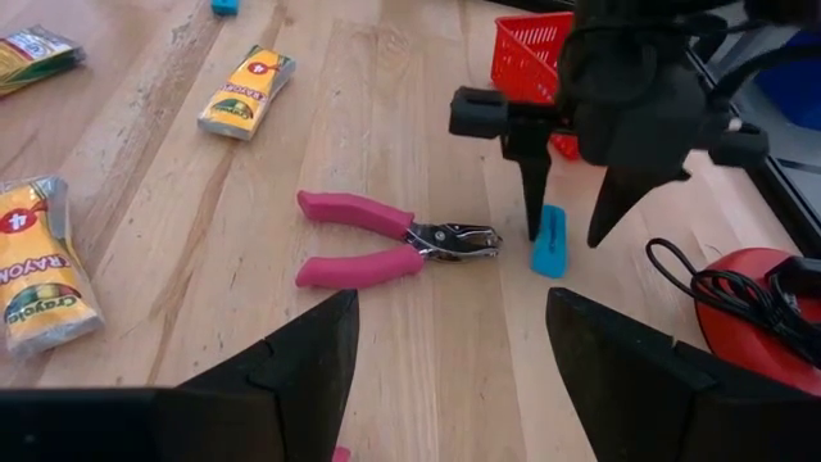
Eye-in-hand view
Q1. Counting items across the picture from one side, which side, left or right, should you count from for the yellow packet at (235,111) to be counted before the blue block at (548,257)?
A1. left

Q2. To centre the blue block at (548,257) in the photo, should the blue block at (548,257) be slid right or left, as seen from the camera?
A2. left

